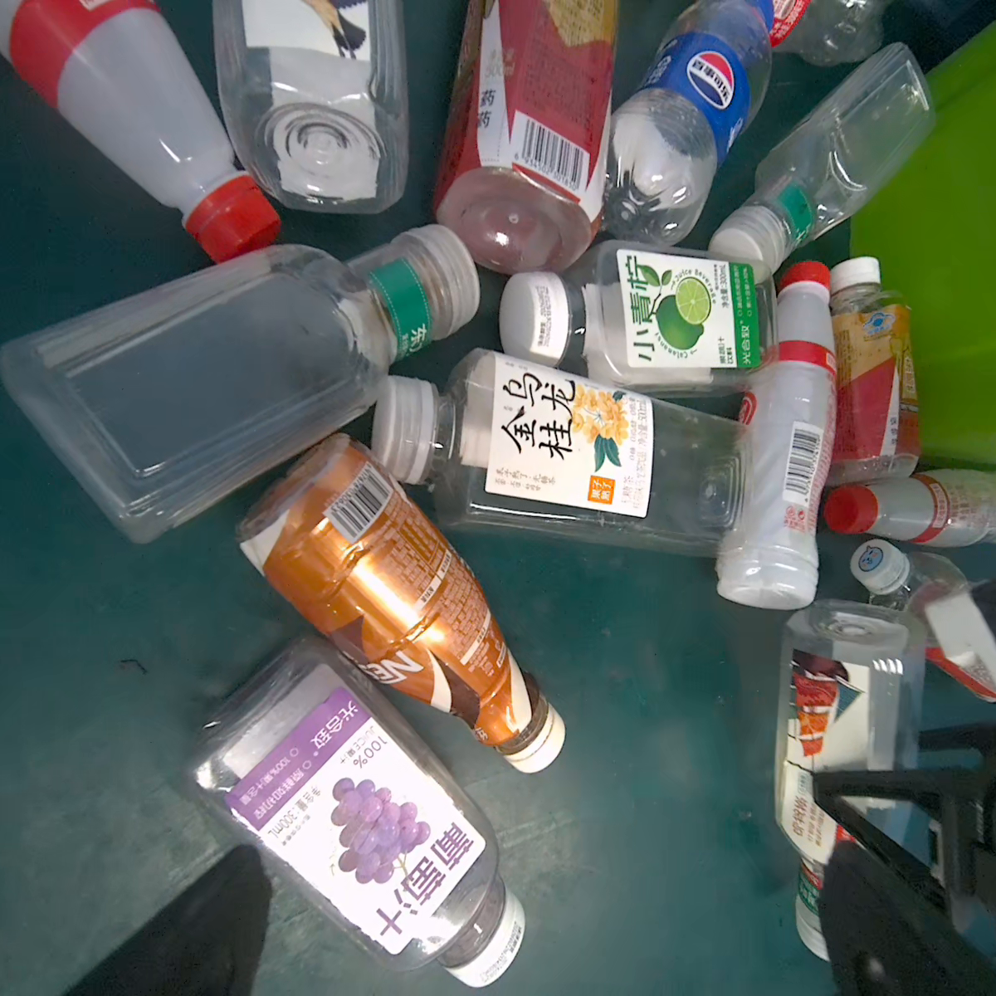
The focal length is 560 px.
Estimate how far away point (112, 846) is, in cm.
20.9
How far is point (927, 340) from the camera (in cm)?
35.3
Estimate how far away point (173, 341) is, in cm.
16.7
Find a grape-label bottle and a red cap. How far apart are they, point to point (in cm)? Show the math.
Grape-label bottle: at (317, 773), depth: about 20.6 cm
Red cap: at (234, 222), depth: about 20.2 cm
Offset across the image: about 19.0 cm
Depth offset = 20.6 - 20.2 = 0.4 cm
Total distance = sqrt(offset across the image^2 + depth offset^2) = sqrt(19.0^2 + 0.4^2) = 19.0 cm
